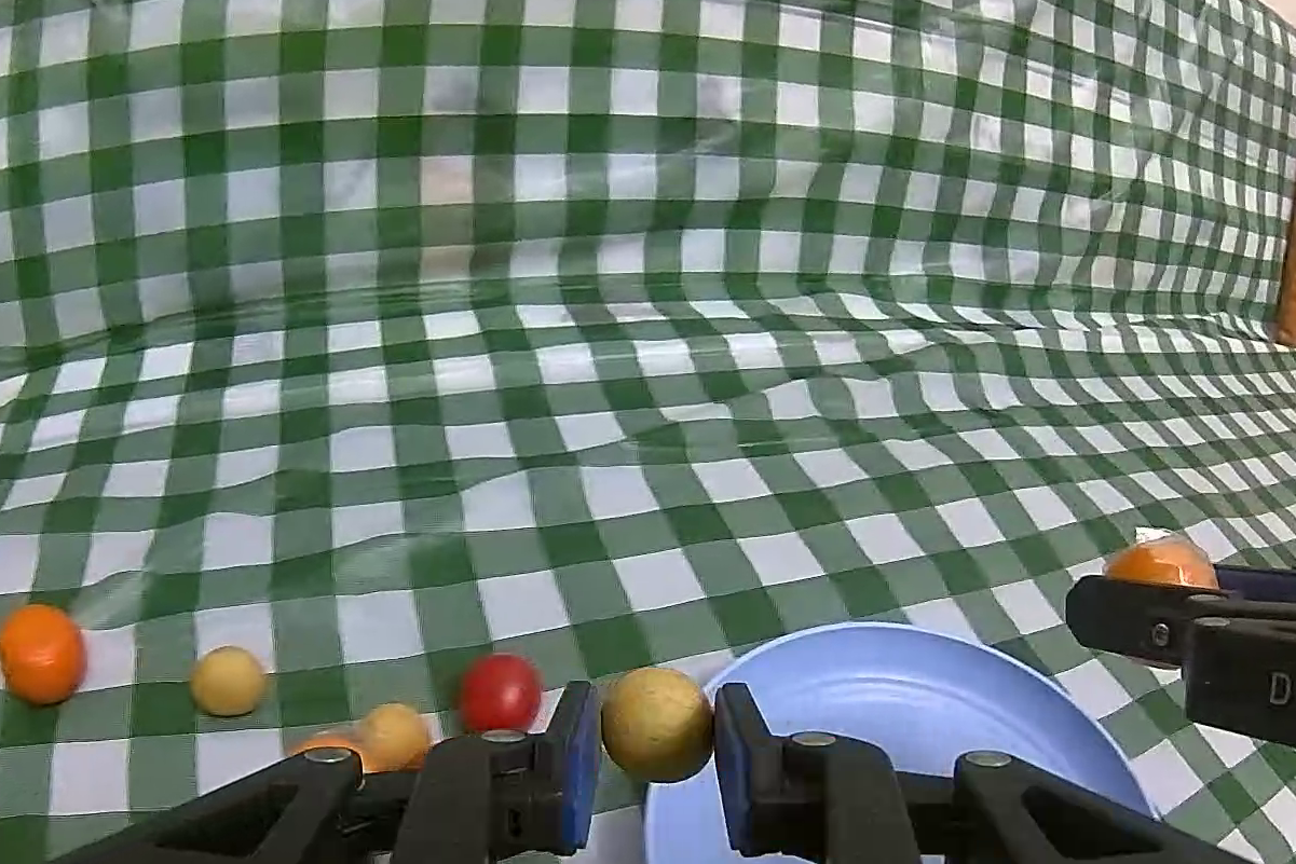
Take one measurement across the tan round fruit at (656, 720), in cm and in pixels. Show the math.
True span ≈ 2.1 cm
Endpoints: (656, 667), (656, 782)
Span in the image = 782 - 667 = 115 px
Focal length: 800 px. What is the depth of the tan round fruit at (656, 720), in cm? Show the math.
Depth = focal length · true span / span in the image = 800 · 2.1 / 115 = 14.6 cm
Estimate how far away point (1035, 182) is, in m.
0.62
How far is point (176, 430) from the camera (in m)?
0.38
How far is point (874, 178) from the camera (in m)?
0.57
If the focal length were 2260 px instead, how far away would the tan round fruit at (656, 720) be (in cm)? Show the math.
Depth = focal length · true span / span in the image = 2260 · 2.1 / 115 = 41.3 cm
